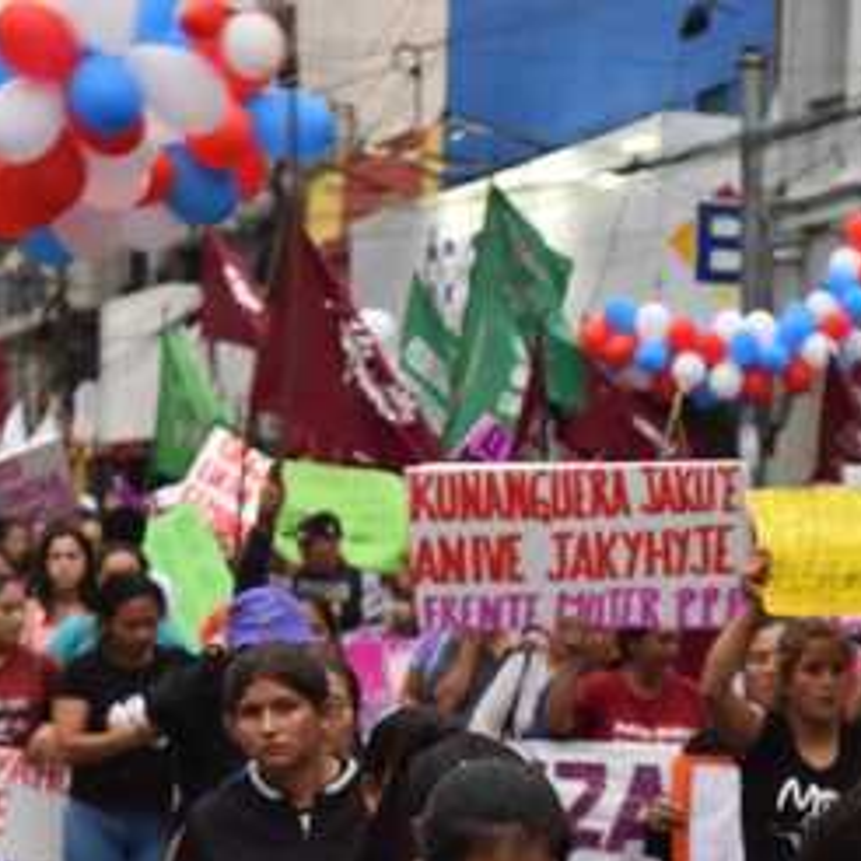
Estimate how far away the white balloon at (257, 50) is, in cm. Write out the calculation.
Opposite edges: (253, 9), (253, 81)
Physical size ≈ 31.3 cm
Apparent size = 81 - 9 = 72 px
Focal length ≈ 3300 px
Depth = focal length * physical size / apparent size = 3300 * 31.3 / 72 = 1434.6 cm
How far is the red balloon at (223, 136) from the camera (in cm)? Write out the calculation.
Opposite edges: (193, 154), (249, 118)
Physical size ≈ 29.2 cm
Apparent size = sqrt((249 - 193)^2 + (154 - 118)^2) = 67 px
Depth = focal length * physical size / apparent size = 3300 * 29.2 / 67 = 1438.2 cm
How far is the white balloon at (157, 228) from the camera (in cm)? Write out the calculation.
Opposite edges: (120, 238), (183, 224)
Physical size ≈ 29.4 cm
Apparent size = sqrt((183 - 120)^2 + (238 - 224)^2) = 65 px
Depth = focal length * physical size / apparent size = 3300 * 29.4 / 65 = 1492.6 cm
